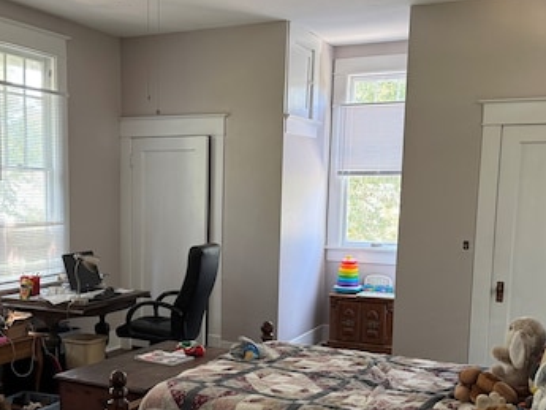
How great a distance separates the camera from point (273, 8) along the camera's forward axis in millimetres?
5529

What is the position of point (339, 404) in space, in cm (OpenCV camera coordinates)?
(27, 81, 273)

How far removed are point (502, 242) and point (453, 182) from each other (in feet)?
1.85

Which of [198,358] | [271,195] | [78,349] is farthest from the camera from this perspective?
[271,195]

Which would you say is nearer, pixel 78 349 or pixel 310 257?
pixel 78 349

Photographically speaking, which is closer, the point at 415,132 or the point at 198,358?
the point at 198,358

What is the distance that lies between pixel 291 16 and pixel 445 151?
66.7 inches

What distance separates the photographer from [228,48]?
240 inches

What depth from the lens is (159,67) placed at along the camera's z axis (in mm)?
6401

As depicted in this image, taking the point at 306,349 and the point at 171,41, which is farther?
the point at 171,41

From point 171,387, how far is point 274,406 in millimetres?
491

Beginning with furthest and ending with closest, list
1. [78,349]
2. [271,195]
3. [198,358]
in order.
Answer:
[271,195]
[78,349]
[198,358]

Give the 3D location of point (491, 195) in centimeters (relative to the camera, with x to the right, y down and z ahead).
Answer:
(158, -6, 510)

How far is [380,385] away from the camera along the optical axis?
10.1ft

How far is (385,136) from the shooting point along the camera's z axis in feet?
22.5

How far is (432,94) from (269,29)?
60.6 inches

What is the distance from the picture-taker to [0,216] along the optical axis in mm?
5189

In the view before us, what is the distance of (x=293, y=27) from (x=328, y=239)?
220 cm

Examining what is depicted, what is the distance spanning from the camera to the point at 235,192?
6.10 meters

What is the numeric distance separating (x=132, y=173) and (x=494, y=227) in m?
3.30

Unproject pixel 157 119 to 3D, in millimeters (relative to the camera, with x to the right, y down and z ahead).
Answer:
(-1077, -786, 6380)

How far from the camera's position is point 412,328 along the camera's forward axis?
536 centimetres

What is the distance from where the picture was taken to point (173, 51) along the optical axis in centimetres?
633
